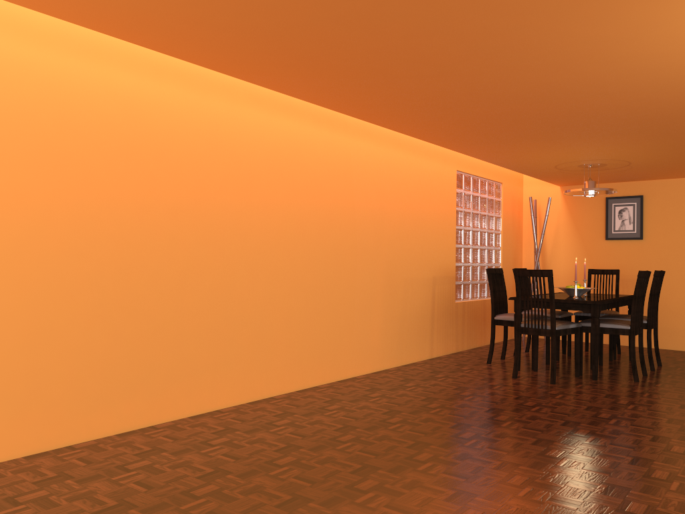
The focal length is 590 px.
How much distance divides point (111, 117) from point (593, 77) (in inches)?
89.5

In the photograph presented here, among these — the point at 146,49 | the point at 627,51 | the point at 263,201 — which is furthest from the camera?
the point at 263,201

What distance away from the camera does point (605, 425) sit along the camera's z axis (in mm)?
3081

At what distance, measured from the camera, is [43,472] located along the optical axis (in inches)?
90.9

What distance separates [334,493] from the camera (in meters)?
2.14

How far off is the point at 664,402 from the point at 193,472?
2869mm

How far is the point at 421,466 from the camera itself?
95.6 inches

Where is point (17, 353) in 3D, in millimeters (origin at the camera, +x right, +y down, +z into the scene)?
(-1355, 400, 2470)

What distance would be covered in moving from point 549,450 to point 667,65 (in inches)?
70.1

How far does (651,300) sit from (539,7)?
137 inches

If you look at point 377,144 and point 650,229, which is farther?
point 650,229

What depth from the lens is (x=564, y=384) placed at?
4.14 m

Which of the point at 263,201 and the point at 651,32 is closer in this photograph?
the point at 651,32

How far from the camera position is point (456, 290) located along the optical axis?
221 inches

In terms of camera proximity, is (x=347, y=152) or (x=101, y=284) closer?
(x=101, y=284)

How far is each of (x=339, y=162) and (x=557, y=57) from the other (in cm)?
191

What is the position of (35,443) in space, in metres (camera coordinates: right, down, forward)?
(-1.31, 0.80, 2.53)

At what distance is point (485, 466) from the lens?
2438mm

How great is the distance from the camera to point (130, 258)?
2.88m

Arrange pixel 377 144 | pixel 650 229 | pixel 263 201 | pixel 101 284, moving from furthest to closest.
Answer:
pixel 650 229, pixel 377 144, pixel 263 201, pixel 101 284

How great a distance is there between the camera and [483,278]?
6093mm

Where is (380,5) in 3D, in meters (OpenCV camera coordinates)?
(0.13, -0.86, 2.03)

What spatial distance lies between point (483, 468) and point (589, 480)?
40 centimetres
